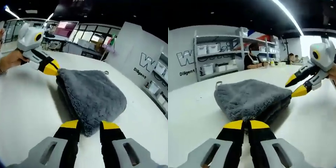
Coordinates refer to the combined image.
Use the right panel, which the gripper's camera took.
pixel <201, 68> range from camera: 7 feet.
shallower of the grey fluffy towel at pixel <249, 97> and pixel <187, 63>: The grey fluffy towel at pixel <249, 97>.
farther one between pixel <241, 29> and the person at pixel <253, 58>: Pixel <241, 29>.
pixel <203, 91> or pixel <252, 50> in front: Pixel <203, 91>.
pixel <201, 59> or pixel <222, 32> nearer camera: Pixel <201, 59>.
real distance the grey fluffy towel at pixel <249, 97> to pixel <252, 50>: 5 feet.
